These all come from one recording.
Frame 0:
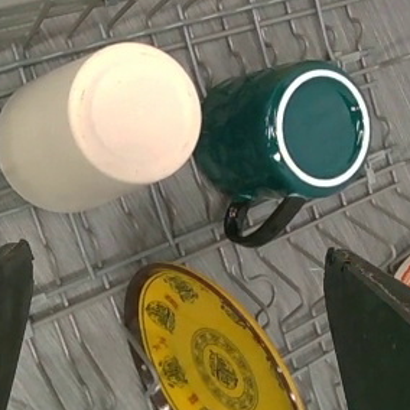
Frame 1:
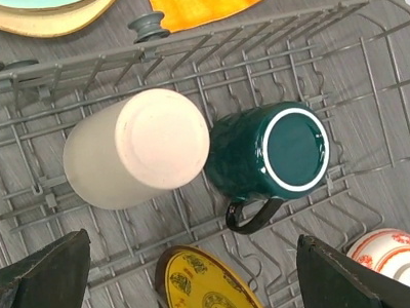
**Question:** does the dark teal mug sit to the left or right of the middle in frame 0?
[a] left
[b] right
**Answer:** b

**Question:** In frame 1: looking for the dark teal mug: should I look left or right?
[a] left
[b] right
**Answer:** b

